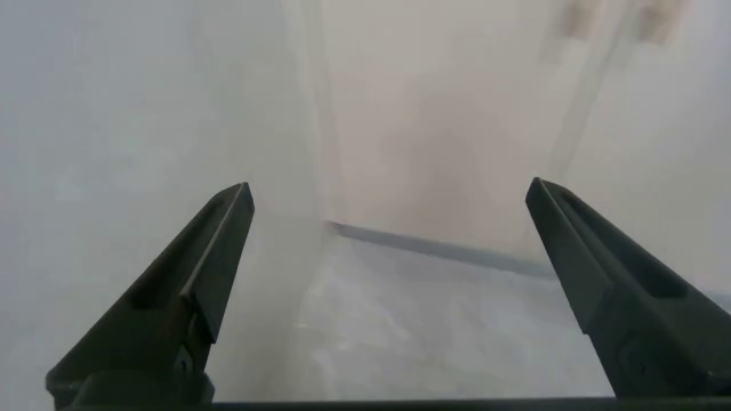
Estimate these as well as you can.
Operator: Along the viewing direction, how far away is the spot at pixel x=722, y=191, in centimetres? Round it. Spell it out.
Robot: Fifty-three centimetres.
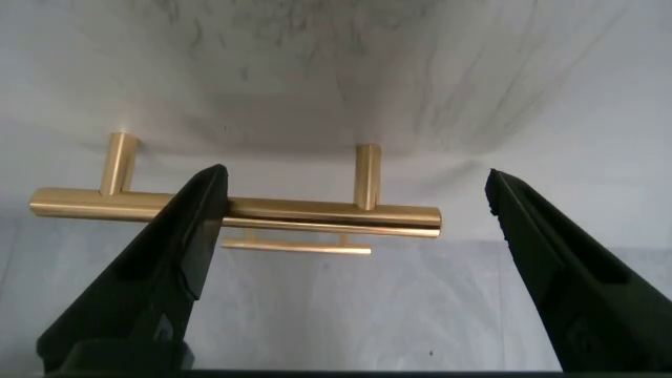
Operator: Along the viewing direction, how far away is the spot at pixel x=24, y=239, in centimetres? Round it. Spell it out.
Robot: Fifty centimetres.
